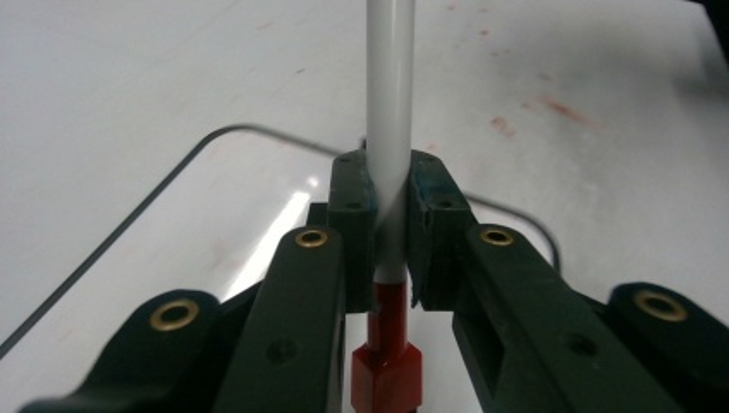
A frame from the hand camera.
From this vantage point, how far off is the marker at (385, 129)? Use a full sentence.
From the lens, the marker at (385, 129) is about 7.5 cm away.
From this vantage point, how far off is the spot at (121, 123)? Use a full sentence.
From the lens, the spot at (121, 123) is about 17.8 cm away.
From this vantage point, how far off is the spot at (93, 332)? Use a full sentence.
From the lens, the spot at (93, 332) is about 11.6 cm away.
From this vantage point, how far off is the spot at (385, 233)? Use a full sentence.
From the lens, the spot at (385, 233) is about 9.2 cm away.
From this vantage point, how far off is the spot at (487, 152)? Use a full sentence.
From the lens, the spot at (487, 152) is about 18.9 cm away.
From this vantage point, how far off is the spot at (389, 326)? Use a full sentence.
From the lens, the spot at (389, 326) is about 9.0 cm away.
